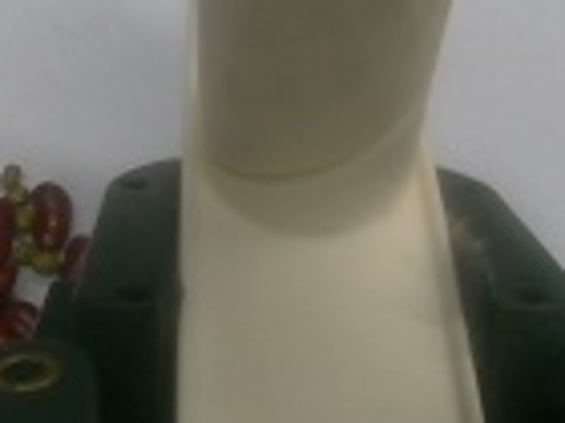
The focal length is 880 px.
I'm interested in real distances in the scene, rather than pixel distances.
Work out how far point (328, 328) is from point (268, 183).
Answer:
Around 1.9 centimeters
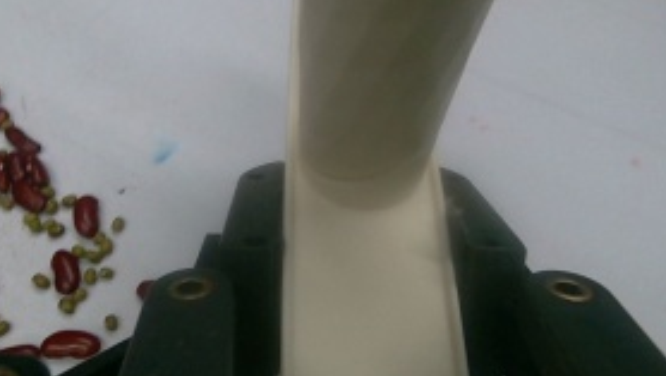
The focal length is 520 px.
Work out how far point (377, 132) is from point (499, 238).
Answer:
Around 2.6 centimeters
